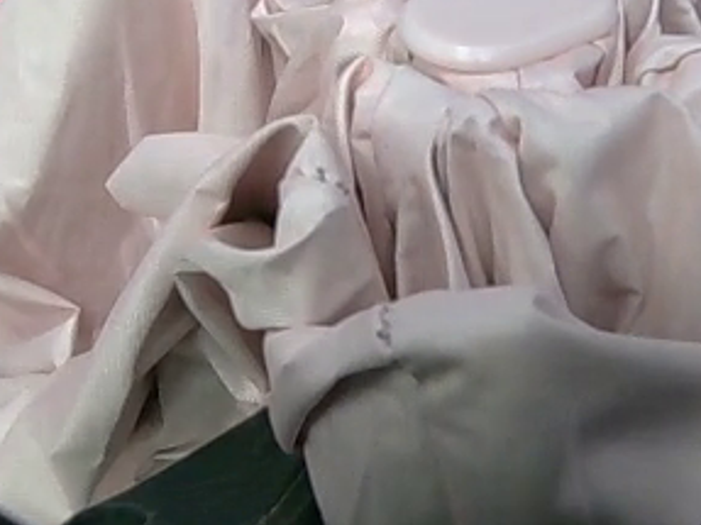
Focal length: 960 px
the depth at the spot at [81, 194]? about 15.9 cm
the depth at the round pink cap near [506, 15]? about 10.8 cm
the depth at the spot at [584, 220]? about 8.8 cm
